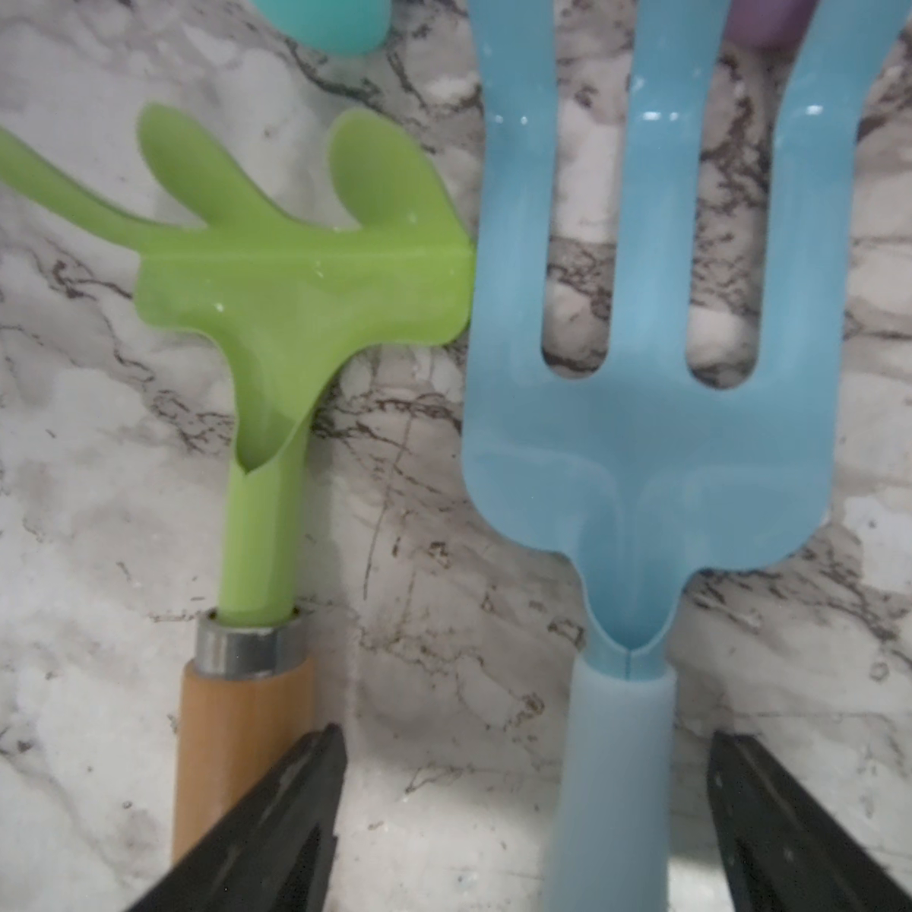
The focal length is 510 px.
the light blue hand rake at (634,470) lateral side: right
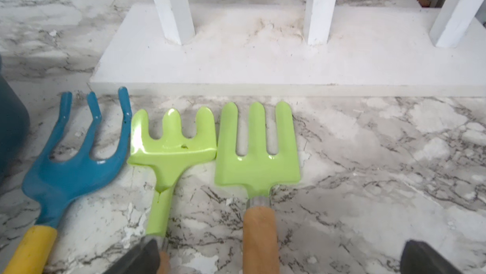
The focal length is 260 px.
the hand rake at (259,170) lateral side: left
